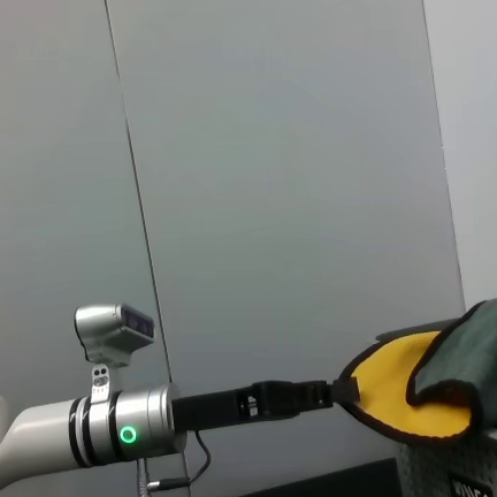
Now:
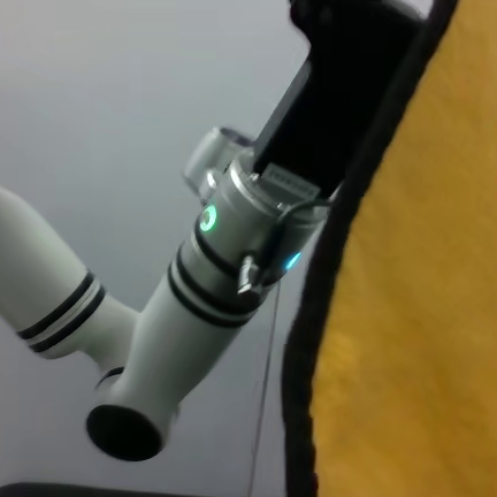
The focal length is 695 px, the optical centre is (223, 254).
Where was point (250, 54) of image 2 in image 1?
[71, 128]
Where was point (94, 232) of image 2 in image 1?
out of view
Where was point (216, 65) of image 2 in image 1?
[44, 145]
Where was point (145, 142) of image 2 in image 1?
out of view
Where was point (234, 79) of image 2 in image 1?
[63, 154]
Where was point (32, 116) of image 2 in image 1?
out of view
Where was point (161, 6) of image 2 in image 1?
out of view
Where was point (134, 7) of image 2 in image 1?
out of view
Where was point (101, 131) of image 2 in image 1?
out of view
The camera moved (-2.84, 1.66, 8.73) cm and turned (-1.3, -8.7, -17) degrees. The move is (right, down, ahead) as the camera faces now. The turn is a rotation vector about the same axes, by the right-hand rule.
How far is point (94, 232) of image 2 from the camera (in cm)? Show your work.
Match in image 1: out of view, so can't triangulate
Depth: about 70.7 cm
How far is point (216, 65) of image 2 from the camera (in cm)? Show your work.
Match in image 1: (44, 145)
Lens distortion: small
With the camera's turn undone = (44, 145) rotated by (1.3, 8.7, 17) degrees = (192, 100)
Shift in y = 100 - 65 = 35 px
Pixels from centre = 100 - 254 = -154 px
Depth = (focal length * move down - pixels from centre * move ahead) / shift = (695 * 1.66 - (-154) * 8.73) / 35 = (1153.7 - (-1344.42)) / 35 = 2498.12 / 35 = 71.4 cm
